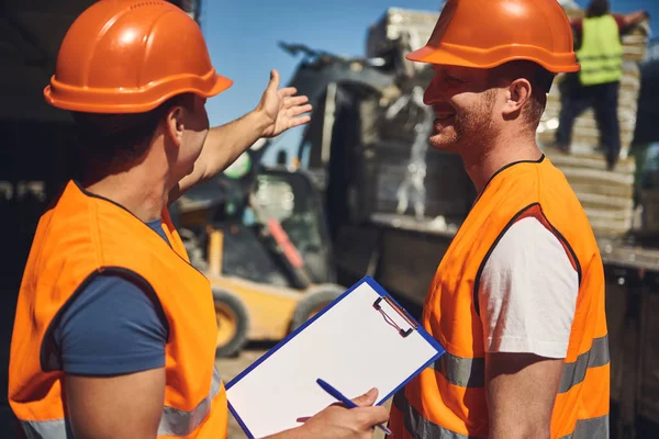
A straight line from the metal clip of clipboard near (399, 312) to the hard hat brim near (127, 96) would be 0.52 m long.
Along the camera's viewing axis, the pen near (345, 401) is 1.35 m out.
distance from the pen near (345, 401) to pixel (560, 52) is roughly 0.64 m
